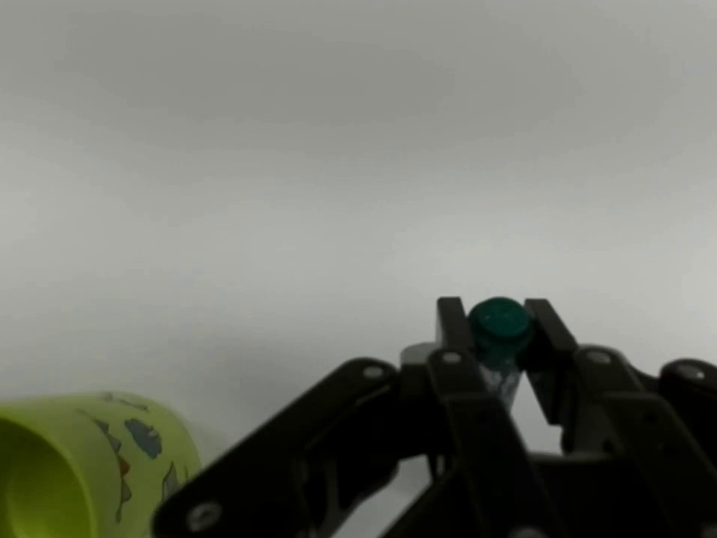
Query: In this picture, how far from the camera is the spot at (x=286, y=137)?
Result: About 27.6 centimetres.
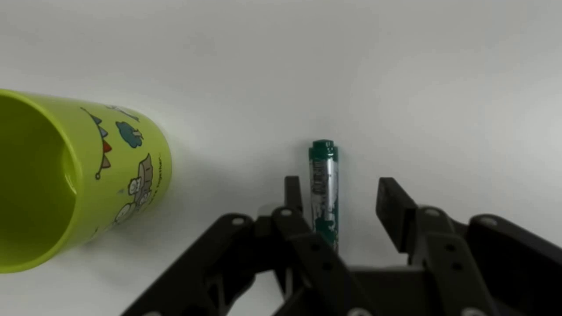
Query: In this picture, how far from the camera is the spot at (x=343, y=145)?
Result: About 22.5 centimetres.
